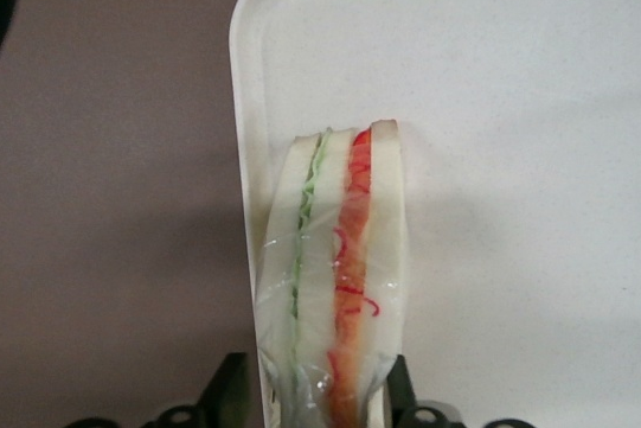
nearest fingertip candidate the sandwich vs the tray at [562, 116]: The sandwich
